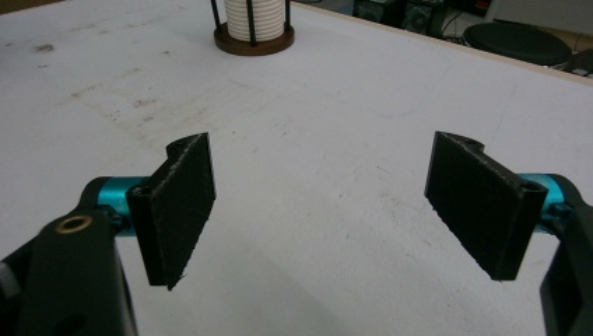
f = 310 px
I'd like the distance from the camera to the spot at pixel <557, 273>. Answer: About 69 millimeters
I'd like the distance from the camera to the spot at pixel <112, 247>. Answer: About 61 millimeters
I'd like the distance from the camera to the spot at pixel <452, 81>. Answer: About 333 millimeters
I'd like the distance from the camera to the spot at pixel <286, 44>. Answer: About 385 millimeters
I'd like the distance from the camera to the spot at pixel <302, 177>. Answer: About 228 millimeters
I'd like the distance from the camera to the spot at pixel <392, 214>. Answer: About 204 millimeters
